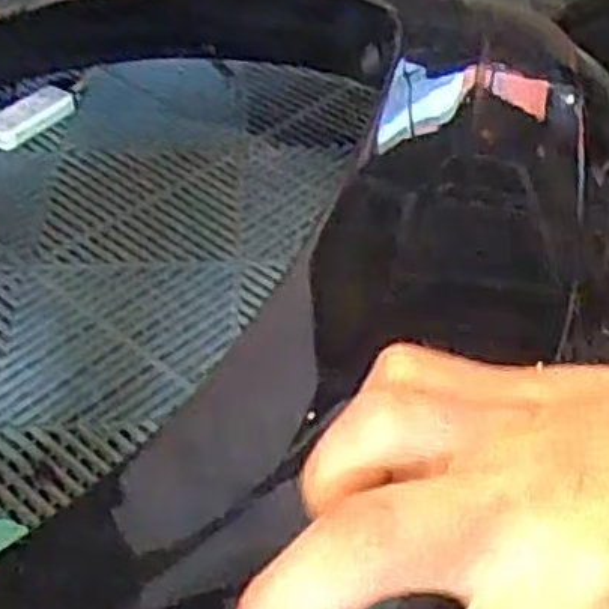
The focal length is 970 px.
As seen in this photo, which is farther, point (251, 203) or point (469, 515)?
point (251, 203)

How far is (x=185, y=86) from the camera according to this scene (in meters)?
1.117

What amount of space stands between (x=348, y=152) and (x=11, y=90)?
396 millimetres

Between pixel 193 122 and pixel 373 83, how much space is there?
0.704ft

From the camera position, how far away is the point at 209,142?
1.073m

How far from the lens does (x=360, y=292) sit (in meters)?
1.235

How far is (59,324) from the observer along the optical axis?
878mm

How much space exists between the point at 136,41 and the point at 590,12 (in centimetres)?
56.1

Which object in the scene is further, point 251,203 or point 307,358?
point 251,203

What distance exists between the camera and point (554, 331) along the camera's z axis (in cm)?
129.2

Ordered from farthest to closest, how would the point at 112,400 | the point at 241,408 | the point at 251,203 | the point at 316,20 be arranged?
the point at 316,20 → the point at 251,203 → the point at 241,408 → the point at 112,400

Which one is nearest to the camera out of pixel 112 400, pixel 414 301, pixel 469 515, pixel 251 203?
pixel 469 515

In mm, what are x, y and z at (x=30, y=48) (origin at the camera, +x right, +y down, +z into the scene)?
(-316, -296, 1142)

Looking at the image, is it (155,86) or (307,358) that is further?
(155,86)

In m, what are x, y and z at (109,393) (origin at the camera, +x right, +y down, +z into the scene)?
(-0.161, 0.073, 0.816)

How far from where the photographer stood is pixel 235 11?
1.121 metres

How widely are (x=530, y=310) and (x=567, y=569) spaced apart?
1.089 metres

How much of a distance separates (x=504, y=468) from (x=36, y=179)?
0.872m

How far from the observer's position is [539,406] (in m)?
0.247

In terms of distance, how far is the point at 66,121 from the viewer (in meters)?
1.081

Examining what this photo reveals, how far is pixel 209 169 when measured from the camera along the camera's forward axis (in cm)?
104.9

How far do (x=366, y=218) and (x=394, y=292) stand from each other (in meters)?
0.107

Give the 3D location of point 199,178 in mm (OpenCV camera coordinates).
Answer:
(-112, -135, 1041)
